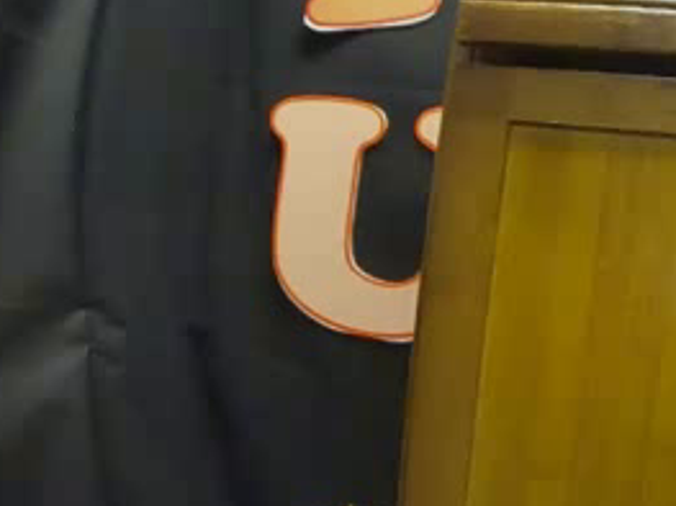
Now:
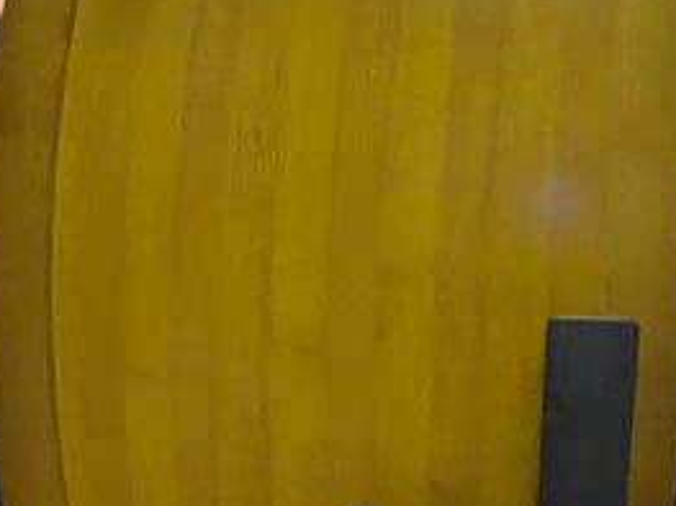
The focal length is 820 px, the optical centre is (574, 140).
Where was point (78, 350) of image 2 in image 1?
[489, 455]
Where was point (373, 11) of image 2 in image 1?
out of view
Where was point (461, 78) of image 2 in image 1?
out of view
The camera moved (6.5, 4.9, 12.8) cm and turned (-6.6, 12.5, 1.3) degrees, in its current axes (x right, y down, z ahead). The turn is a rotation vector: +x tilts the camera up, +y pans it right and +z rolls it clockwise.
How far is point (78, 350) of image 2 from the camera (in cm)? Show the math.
Same point in image 1: (489, 455)
Lens distortion: too large to triangulate
Depth by eye ≈ 26.6 cm
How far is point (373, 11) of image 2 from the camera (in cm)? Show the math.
Same point in image 1: out of view, so can't triangulate
Depth by eye ≈ 28.6 cm
